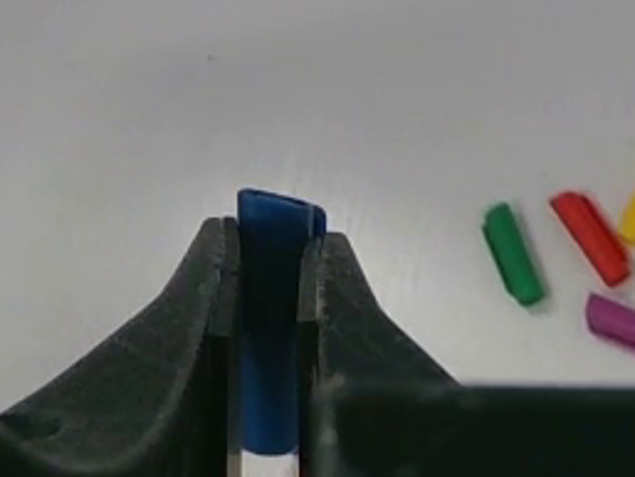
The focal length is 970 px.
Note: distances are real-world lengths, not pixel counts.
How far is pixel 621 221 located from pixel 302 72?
16.9 centimetres

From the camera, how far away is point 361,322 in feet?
0.35

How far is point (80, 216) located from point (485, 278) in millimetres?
210

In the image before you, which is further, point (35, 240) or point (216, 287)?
point (35, 240)

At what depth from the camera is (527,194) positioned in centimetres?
40.2

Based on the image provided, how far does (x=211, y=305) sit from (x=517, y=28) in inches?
13.77

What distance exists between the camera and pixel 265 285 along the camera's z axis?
14.1 cm

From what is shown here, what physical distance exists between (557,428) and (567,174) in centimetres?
37.3

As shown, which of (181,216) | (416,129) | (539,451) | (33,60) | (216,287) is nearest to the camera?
(539,451)

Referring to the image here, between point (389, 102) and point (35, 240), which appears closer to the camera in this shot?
point (389, 102)

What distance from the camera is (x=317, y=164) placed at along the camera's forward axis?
44.6 cm

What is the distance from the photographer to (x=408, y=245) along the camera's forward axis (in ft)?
1.36

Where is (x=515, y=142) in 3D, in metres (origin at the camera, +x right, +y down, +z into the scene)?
(0.084, -0.041, 0.412)

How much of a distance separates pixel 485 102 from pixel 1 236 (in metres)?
0.26

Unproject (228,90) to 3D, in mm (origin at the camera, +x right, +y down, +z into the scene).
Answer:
(-44, -74, 481)

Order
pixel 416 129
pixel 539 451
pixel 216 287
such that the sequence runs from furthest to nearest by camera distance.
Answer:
pixel 416 129
pixel 216 287
pixel 539 451

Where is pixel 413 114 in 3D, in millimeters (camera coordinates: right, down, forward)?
(43, -56, 434)

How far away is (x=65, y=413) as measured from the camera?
0.267ft

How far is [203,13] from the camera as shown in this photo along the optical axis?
0.50 metres

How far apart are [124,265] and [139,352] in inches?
14.97

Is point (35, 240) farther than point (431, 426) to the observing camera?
Yes

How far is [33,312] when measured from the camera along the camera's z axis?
1.578 ft

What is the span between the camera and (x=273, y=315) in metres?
0.14
